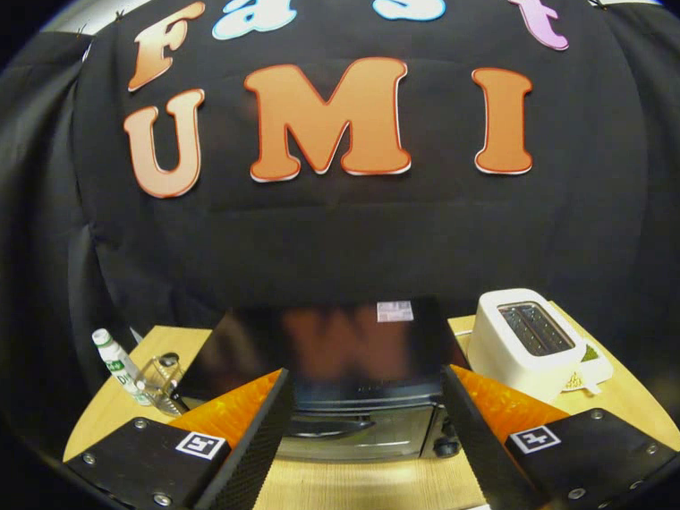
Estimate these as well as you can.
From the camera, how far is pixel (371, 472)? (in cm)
approximately 28.4 centimetres
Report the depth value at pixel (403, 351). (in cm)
approximately 29.3 centimetres
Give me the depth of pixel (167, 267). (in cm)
approximately 76.0 centimetres
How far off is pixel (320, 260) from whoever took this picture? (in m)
approximately 0.684 metres
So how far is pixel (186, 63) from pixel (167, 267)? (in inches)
approximately 25.9 inches
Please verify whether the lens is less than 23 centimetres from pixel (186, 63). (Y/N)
N
